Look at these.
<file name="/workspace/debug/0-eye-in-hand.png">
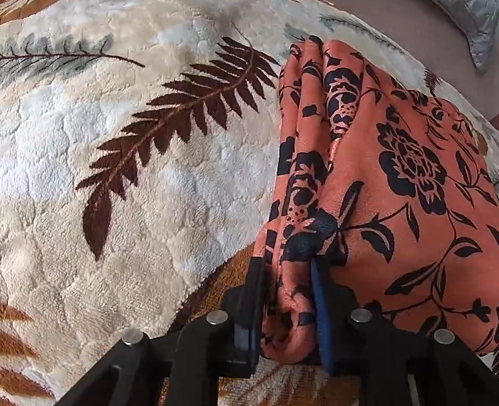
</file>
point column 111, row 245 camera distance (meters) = 0.118
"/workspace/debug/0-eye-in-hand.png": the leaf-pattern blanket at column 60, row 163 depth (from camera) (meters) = 0.122
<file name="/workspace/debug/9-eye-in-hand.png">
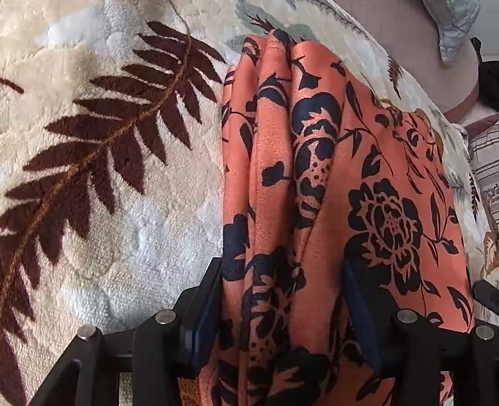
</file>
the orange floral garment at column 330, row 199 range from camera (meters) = 0.113
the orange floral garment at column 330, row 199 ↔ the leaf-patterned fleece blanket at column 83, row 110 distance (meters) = 0.114
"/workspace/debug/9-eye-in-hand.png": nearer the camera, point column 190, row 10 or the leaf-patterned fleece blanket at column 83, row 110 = leaf-patterned fleece blanket at column 83, row 110
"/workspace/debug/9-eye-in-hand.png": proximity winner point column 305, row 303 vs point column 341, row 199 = point column 305, row 303
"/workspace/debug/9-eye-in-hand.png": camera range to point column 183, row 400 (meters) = 0.092
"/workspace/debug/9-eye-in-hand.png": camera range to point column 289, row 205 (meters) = 0.112
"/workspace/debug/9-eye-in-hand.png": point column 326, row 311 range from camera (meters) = 0.093
